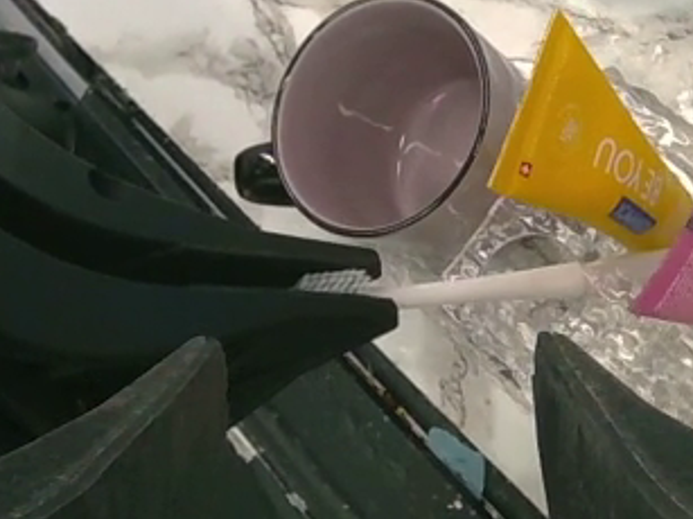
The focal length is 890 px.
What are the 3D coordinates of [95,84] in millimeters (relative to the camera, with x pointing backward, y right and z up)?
(-535, -148, 104)

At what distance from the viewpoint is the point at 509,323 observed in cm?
36.7

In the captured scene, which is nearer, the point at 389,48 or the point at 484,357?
the point at 389,48

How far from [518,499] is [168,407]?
0.898ft

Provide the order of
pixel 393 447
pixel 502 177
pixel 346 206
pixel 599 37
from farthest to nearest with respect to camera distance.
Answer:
pixel 393 447
pixel 599 37
pixel 346 206
pixel 502 177

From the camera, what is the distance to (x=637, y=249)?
0.287 meters

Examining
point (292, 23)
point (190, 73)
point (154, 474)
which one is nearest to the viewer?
point (154, 474)

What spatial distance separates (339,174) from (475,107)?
70 mm

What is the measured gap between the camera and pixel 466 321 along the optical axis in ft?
1.241

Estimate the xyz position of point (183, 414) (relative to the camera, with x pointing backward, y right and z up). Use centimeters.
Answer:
(-12.1, -2.2, -2.1)

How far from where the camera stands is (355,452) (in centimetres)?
40.1

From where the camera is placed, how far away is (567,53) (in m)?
0.211

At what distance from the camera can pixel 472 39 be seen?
29.1cm

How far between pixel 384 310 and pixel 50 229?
0.282 feet

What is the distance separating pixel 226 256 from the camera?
0.657 feet

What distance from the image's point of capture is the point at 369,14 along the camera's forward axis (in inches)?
12.69

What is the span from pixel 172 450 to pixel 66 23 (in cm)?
50.0

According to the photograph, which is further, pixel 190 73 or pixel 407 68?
pixel 190 73

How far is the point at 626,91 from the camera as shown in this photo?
0.352m

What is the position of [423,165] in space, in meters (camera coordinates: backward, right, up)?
(-0.389, 0.034, 0.041)

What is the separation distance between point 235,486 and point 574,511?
34.2 centimetres

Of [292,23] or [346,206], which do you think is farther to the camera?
[292,23]
